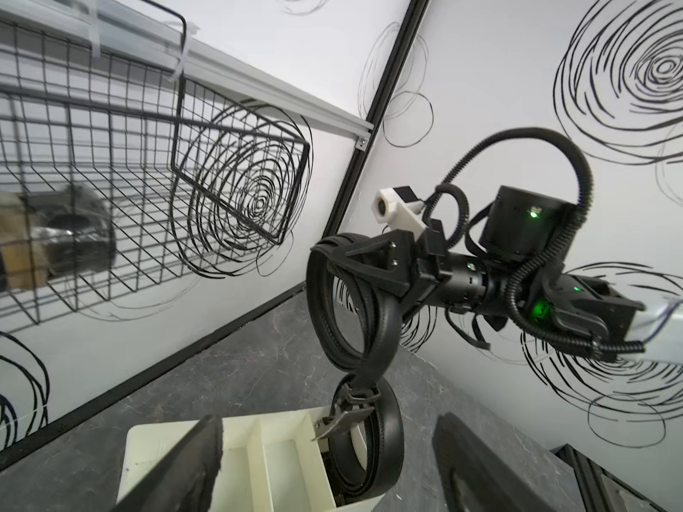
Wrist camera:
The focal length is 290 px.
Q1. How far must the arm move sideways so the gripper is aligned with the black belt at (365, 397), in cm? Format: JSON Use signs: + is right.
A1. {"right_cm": 5}

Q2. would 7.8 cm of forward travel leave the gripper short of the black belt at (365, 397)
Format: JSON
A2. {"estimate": true}

